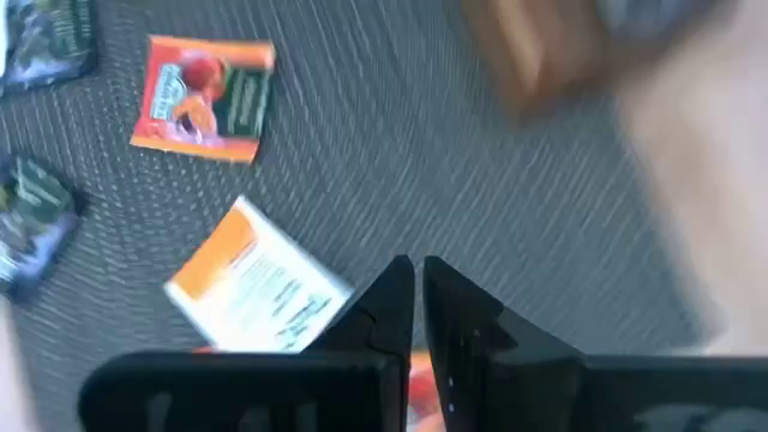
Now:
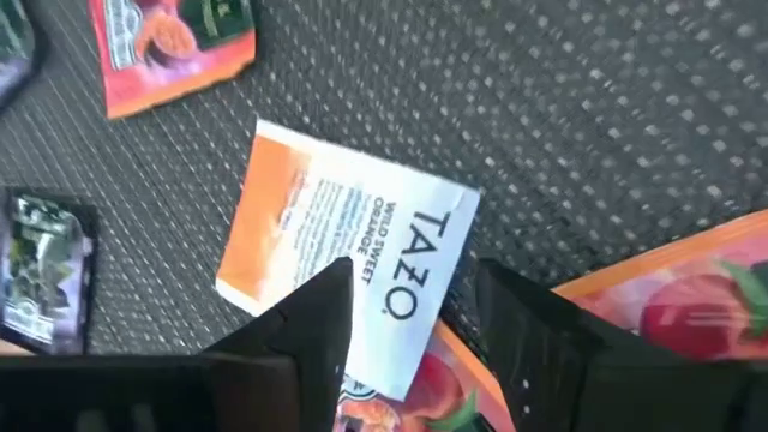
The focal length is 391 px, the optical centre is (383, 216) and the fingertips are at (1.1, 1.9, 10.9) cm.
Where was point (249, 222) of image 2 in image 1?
[207, 255]
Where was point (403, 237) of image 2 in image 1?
[300, 303]
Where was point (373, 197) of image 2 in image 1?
[290, 277]
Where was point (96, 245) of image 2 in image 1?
[80, 222]
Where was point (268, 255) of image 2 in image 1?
[215, 281]
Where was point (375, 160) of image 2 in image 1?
[299, 255]
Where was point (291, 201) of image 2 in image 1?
[241, 256]
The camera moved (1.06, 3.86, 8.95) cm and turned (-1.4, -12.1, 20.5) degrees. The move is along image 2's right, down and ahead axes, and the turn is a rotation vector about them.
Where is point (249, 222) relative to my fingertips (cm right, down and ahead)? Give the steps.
Match in image 1: (207, 255)
Lens distortion: small
With the camera's turn undone = (207, 255) rotated by (1.4, 12.1, -20.5) degrees = (319, 285)
Parallax in x = 319 - 249 = 70 px
Pixels from centre = 319 - 383 = -64 px
Depth = (focal length * move right - pixels from centre * move ahead) / parallax = (391 * 1.06 - (-64) * 8.95) / 70 = (414.46 - (-572.8)) / 70 = 987.26 / 70 = 14.1 cm
Right of the camera = (x - centre x) * depth / focal length = (249 - 383) * 14.1 / 391 = -4.8 cm
Down from the camera = (y - centre y) * depth / focal length = (222 - 216) * 14.1 / 391 = 0.2 cm
From the fingertips = (right, down, depth) - fingertips = (-4.8, 0.2, 14.1) - (1.1, 1.9, 10.9) = (-5.9, -1.7, 3.2) cm
Is that point where the fingertips would close? no
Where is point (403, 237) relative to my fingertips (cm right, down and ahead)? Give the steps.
Match in image 1: (300, 303)
Lens distortion: small
With the camera's turn undone = (300, 303) rotated by (1.4, 12.1, -20.5) degrees = (415, 301)
Parallax in y = 301 - 237 = 64 px
Pixels from centre = 301 - 216 = 85 px
Depth = (focal length * move down - pixels from centre * move ahead) / parallax = (391 * 3.86 - 85 * 8.95) / 64 = (1509.26 - 760.75) / 64 = 748.51 / 64 = 11.7 cm
Right of the camera = (x - centre x) * depth / focal length = (403 - 383) * 11.7 / 391 = 0.6 cm
Down from the camera = (y - centre y) * depth / focal length = (237 - 216) * 11.7 / 391 = 0.6 cm
From the fingertips = (right, down, depth) - fingertips = (0.6, 0.6, 11.7) - (1.1, 1.9, 10.9) = (-0.5, -1.3, 0.8) cm
Is that point where the fingertips would close? maybe
